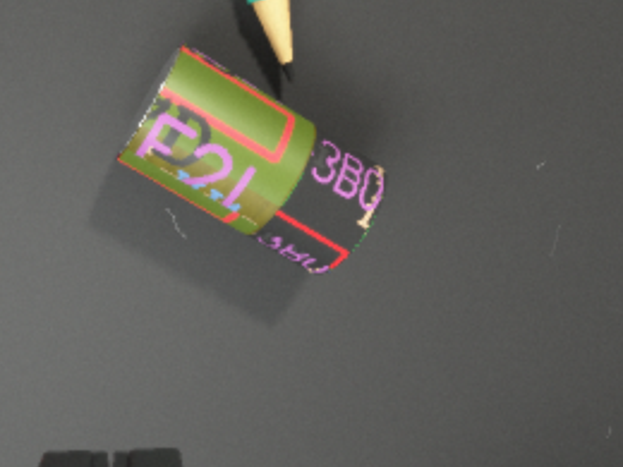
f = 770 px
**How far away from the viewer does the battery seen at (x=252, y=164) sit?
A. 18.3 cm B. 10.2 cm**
A

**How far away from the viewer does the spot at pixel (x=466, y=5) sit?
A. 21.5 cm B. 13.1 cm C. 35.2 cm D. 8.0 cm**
A

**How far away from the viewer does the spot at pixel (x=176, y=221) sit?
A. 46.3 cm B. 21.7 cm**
B

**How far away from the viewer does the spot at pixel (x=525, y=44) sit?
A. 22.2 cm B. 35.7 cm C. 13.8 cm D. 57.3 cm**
A

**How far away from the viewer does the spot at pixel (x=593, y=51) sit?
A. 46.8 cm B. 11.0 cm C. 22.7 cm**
C

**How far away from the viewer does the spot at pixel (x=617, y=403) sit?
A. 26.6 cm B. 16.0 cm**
A

